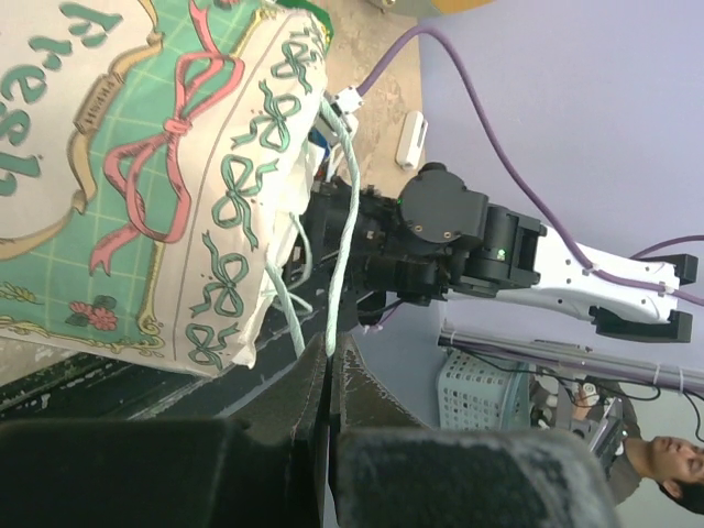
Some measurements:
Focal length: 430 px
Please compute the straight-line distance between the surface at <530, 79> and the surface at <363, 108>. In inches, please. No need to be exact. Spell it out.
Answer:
Thirteen inches
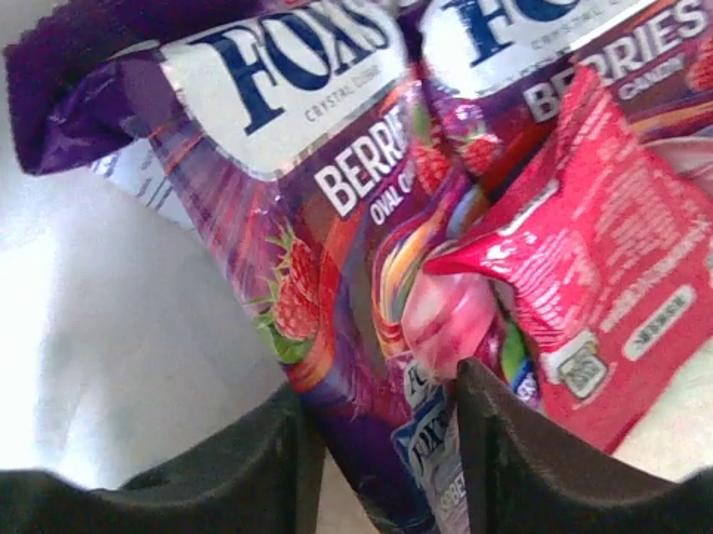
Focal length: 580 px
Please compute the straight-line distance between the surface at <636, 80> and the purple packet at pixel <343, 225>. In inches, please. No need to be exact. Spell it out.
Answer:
Four inches
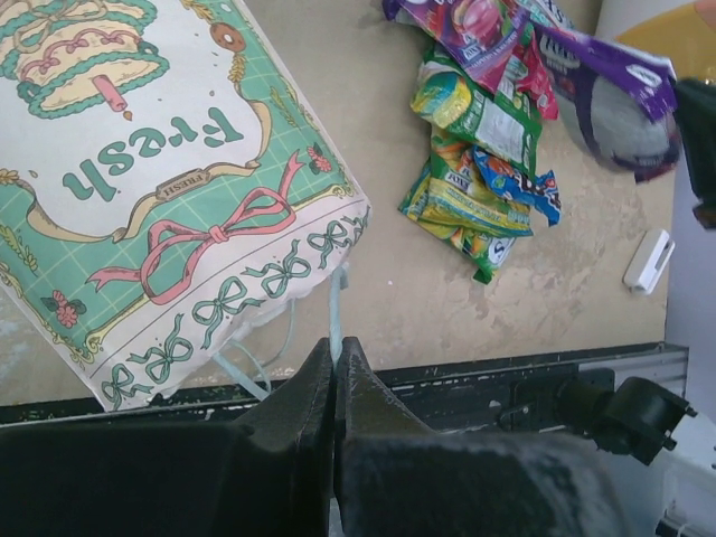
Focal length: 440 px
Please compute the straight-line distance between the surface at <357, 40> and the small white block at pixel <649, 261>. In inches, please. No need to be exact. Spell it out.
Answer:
Twenty-one inches
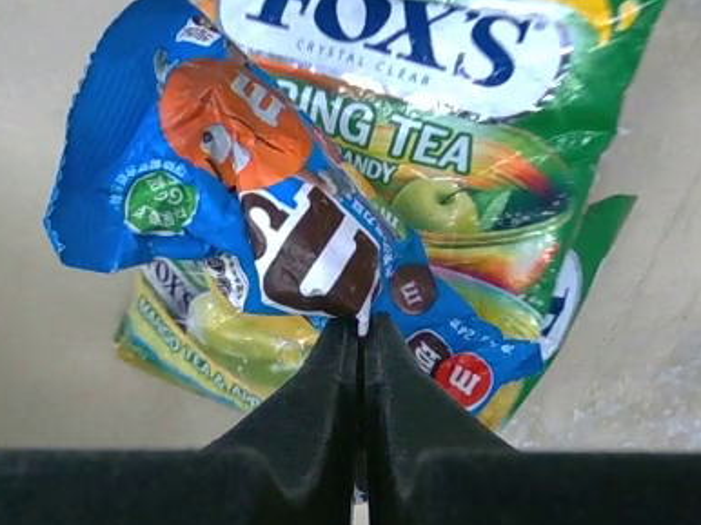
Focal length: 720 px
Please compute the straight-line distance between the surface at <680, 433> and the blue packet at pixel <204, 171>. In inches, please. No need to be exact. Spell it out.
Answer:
Nine inches
